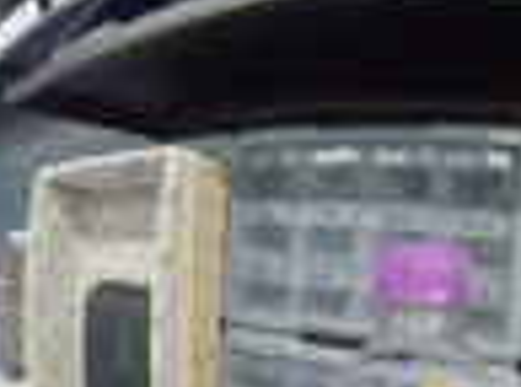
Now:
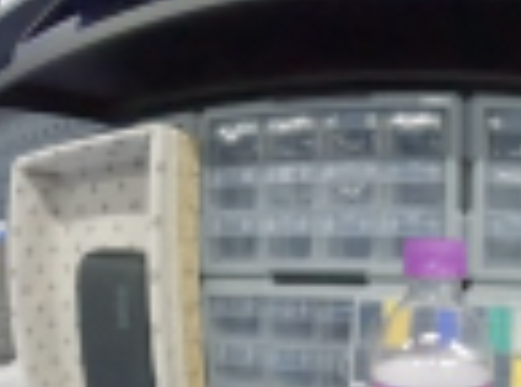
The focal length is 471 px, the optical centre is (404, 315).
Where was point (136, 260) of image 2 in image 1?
[142, 300]
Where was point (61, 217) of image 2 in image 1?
[88, 237]
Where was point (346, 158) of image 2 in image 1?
[396, 201]
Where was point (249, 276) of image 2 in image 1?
[275, 330]
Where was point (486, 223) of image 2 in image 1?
out of view
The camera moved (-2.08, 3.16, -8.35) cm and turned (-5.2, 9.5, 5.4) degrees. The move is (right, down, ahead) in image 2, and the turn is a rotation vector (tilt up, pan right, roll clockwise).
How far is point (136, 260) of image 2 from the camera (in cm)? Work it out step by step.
Match in image 1: (142, 300)
Lens distortion: too large to triangulate
Estimated depth: about 38.7 cm
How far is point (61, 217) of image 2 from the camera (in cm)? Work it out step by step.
Match in image 1: (88, 237)
Lens distortion: too large to triangulate
Estimated depth: about 46.8 cm
